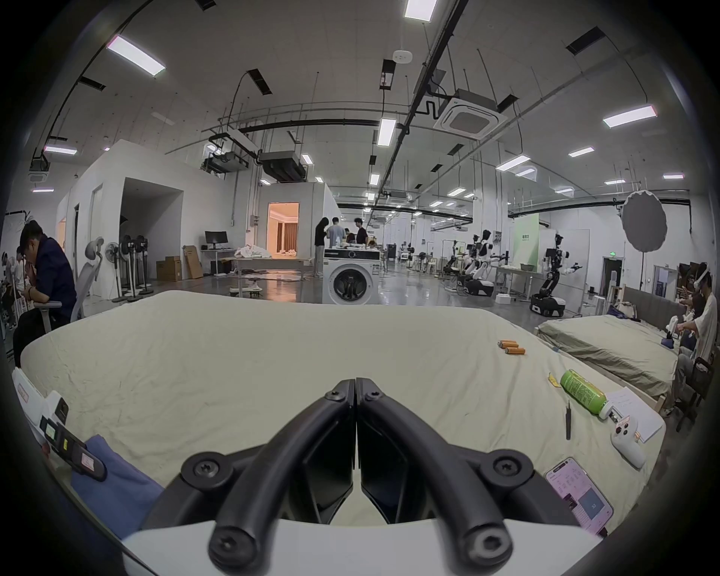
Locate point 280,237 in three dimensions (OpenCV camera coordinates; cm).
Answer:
(-292.9, -188.8, 733.7)

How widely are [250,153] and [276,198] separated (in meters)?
1.91

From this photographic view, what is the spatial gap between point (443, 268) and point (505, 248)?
2.46 metres

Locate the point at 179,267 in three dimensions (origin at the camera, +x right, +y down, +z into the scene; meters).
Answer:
(-4.585, -0.544, 4.126)

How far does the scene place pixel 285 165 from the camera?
5.27m

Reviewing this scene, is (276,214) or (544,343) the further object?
(276,214)

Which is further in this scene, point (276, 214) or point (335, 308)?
point (276, 214)

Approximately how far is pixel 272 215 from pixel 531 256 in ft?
26.79

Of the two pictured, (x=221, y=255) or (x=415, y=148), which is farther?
(x=415, y=148)

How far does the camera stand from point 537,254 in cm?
373.1

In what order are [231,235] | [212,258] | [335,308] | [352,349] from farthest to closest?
[231,235] → [212,258] → [335,308] → [352,349]

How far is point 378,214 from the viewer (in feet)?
25.96

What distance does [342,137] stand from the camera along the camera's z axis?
22.329 ft

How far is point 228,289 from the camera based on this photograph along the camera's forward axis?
12.514 feet

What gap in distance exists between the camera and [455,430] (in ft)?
0.96

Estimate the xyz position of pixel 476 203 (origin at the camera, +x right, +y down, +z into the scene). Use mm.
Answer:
(4060, -2974, 6362)

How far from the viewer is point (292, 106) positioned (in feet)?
14.72

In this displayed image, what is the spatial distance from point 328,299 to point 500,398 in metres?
2.00

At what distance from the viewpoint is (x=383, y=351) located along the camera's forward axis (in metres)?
0.60

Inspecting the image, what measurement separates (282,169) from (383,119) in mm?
3563

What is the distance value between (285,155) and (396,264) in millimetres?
5310

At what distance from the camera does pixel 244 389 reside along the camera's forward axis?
37.1cm

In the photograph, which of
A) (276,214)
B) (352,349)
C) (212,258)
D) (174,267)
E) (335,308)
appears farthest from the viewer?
(276,214)
